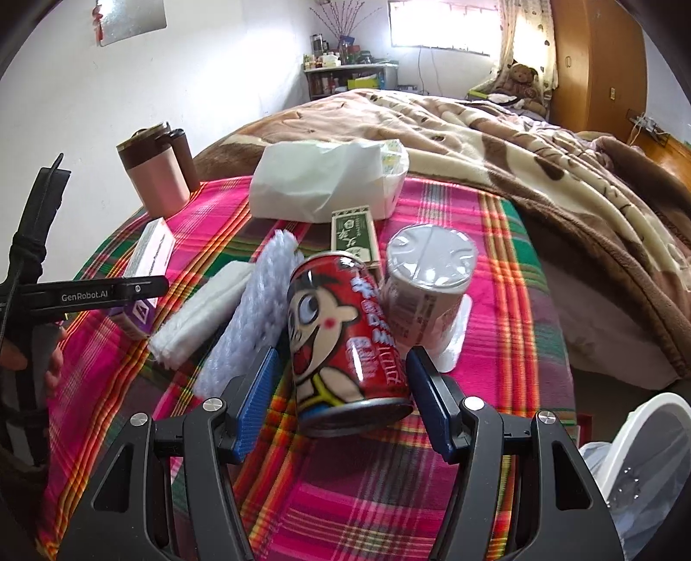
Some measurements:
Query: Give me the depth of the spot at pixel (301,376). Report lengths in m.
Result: Around 0.104 meters
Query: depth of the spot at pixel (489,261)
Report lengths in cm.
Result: Around 19.4 centimeters
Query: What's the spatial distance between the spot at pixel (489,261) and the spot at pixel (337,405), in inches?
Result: Around 6.9 inches
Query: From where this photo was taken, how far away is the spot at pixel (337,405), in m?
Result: Around 0.089 meters
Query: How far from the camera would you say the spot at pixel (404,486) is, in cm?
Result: Around 9.9 centimeters
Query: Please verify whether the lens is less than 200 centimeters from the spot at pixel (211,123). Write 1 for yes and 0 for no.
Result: 1
